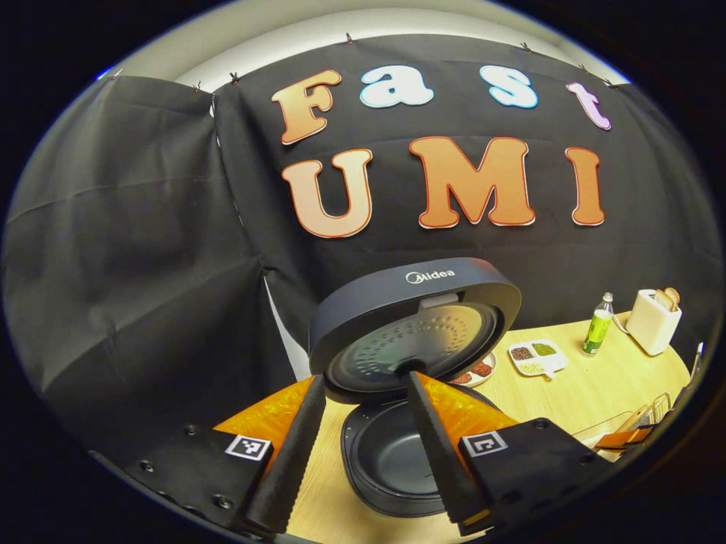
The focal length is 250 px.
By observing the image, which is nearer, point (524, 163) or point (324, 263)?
point (524, 163)

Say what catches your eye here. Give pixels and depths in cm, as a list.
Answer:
- rice cooker [396,453]: 27.0 cm

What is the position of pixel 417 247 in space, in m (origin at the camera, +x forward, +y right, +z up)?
(0.708, 0.164, 0.084)

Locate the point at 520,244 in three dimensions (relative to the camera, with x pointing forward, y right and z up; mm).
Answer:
(600, 465, 93)

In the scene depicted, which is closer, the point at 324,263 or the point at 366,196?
the point at 366,196

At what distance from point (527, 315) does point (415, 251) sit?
0.456 metres

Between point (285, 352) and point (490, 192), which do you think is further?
point (285, 352)

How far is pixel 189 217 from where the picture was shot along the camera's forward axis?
629 mm

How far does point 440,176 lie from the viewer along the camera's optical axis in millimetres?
602

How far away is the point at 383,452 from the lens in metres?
0.270

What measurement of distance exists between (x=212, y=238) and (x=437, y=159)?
78.3 centimetres

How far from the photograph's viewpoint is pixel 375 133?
631mm

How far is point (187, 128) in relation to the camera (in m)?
0.609

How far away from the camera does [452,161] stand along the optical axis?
574 millimetres

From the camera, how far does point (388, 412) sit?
29.3 cm

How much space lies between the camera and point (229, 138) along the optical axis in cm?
78.8

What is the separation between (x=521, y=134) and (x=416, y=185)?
0.392m

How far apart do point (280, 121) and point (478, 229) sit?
83.7cm
